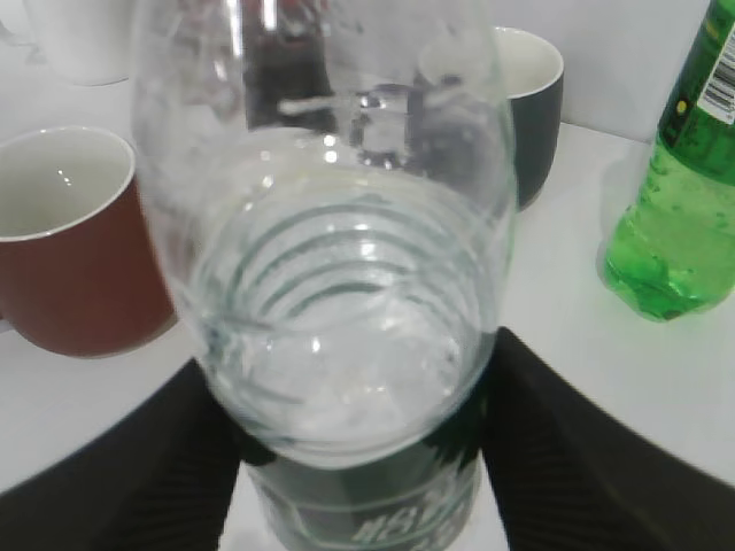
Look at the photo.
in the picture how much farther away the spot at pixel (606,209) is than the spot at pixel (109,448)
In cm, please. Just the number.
21.6

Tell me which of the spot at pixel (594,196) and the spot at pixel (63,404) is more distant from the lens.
spot at pixel (594,196)

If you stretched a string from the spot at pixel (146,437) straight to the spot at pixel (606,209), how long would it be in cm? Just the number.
26.9

